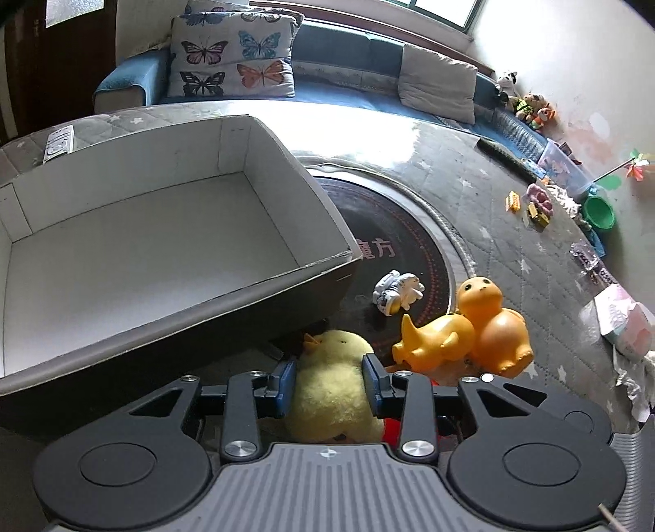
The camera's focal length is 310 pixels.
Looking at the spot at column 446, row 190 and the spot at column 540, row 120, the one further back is the spot at column 540, row 120.
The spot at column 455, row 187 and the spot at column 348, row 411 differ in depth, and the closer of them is the spot at column 348, row 411.
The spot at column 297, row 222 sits 22.4 cm from the camera.
